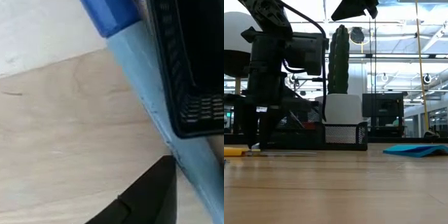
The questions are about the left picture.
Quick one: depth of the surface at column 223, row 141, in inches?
4 inches

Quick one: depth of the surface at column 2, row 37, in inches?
4 inches

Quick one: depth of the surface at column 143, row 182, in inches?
3 inches

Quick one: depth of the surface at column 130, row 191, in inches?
3 inches

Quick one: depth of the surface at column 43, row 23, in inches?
4 inches

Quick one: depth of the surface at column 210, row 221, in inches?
4 inches

